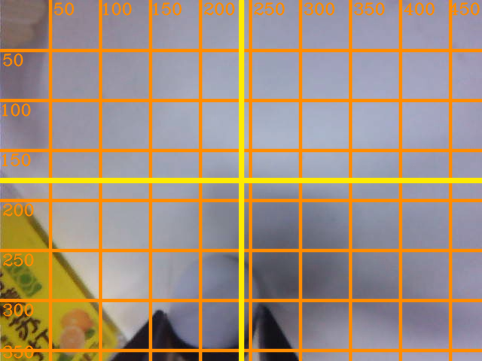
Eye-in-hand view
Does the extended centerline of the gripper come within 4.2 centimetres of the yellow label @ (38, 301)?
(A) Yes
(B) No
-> B
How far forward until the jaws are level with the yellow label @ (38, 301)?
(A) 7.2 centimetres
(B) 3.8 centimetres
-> B
